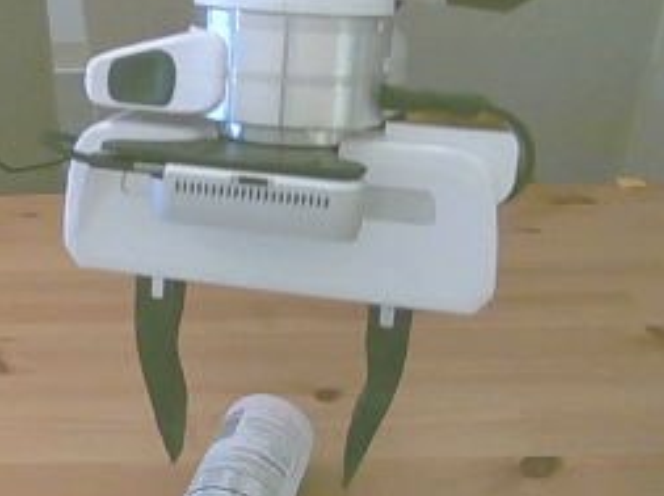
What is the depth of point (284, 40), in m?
0.412
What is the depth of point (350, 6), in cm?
41.3
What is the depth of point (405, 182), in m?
0.443
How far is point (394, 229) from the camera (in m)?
0.448
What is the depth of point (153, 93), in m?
0.441
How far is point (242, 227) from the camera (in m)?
0.464
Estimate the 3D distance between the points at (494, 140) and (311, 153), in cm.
8.0
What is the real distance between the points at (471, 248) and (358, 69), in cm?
9.2
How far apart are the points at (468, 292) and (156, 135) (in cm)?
15.4
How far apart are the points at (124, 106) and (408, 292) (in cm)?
15.0
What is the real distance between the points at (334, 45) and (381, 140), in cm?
4.9
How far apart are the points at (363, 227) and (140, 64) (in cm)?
12.1
